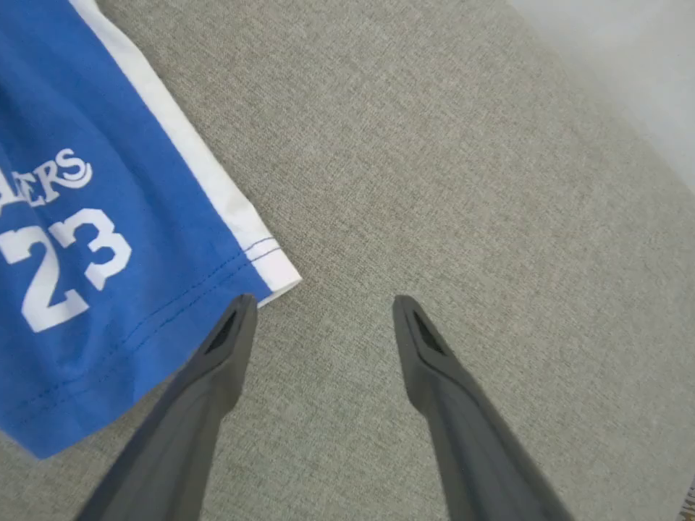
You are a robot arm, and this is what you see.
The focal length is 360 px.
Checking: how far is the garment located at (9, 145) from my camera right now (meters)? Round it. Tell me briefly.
That's 0.12 m.
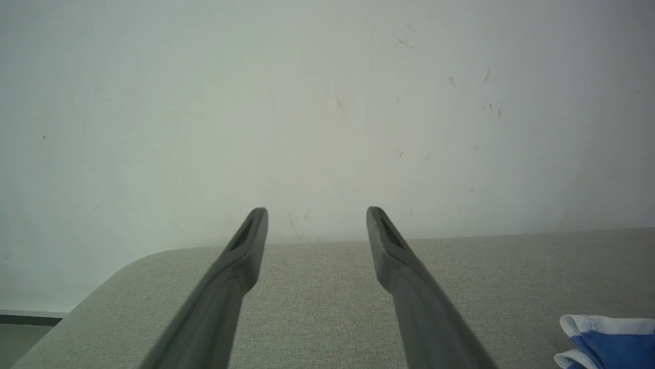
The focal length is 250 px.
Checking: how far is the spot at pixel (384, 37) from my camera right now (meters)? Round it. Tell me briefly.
That's 0.42 m.
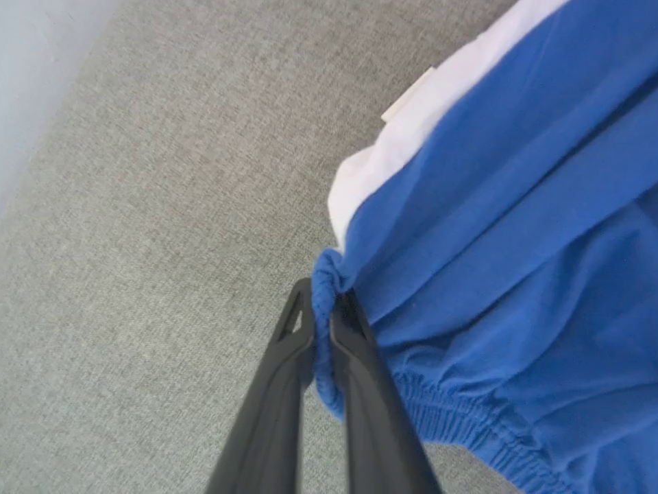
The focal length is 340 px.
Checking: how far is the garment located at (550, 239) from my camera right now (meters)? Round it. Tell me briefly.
That's 0.11 m.
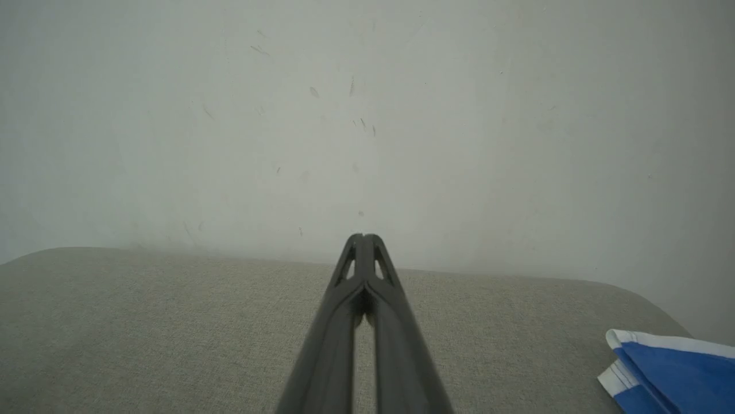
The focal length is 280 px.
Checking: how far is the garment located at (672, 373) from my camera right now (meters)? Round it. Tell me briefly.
That's 0.21 m.
